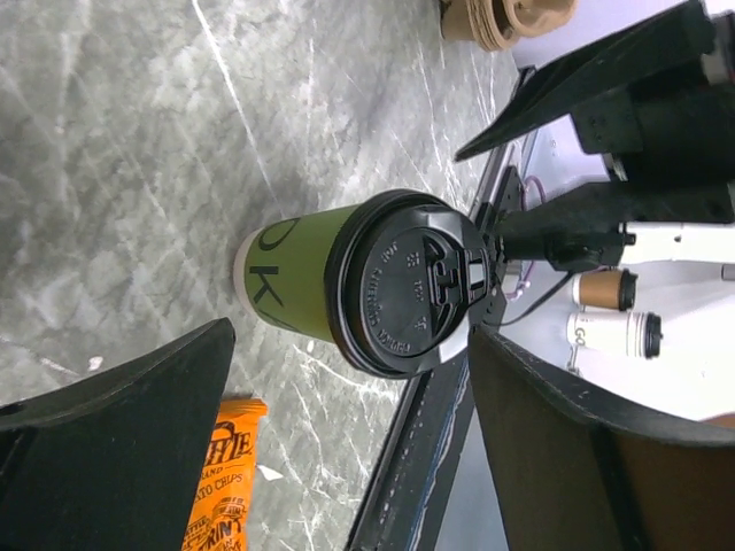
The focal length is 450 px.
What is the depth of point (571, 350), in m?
0.935
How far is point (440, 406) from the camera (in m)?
0.473
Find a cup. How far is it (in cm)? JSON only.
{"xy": [381, 278], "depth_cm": 18.7}
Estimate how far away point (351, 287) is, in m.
0.184
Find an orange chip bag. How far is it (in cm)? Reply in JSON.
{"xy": [215, 528], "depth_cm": 24.9}
